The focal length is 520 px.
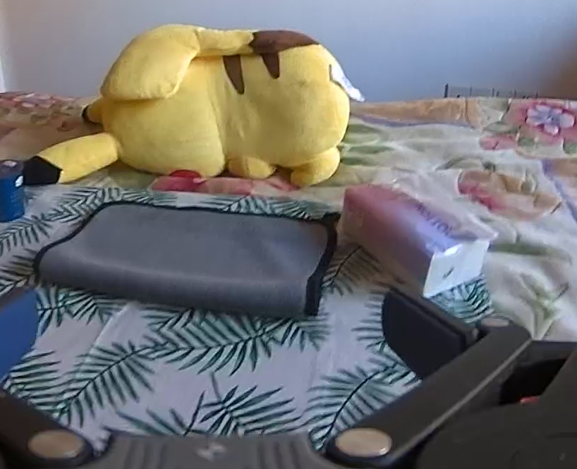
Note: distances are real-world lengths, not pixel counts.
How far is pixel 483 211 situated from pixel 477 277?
0.606 ft

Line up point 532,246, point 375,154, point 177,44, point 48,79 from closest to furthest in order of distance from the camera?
point 532,246 < point 177,44 < point 375,154 < point 48,79

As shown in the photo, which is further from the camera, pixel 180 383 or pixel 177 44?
pixel 177 44

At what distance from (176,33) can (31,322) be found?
0.70m

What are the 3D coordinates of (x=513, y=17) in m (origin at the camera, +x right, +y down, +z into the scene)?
(0.778, -0.689, 1.531)

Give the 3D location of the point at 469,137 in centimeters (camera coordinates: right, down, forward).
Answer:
(33.3, -16.8, 90.3)

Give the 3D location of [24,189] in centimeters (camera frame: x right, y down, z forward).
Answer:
(-37.7, -5.8, 68.0)

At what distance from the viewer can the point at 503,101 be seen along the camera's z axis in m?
0.98

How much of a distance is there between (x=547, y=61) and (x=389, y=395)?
5.259ft

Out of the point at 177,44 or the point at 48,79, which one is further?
the point at 48,79

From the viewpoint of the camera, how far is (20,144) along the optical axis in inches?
32.95

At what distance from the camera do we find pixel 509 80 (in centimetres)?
164.2

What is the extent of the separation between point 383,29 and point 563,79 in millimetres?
681

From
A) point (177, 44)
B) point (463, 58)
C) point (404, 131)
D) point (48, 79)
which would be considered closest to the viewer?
point (177, 44)

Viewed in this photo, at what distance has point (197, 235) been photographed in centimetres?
58.7

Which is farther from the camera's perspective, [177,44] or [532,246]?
[177,44]

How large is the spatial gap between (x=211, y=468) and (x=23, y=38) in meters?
2.14

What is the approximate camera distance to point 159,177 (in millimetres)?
755

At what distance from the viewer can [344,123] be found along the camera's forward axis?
2.480ft

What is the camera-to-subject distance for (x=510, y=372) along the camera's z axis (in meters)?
0.08

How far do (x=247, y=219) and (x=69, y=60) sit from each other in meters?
1.55

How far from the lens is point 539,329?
1.618 feet

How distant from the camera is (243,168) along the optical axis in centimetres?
77.2
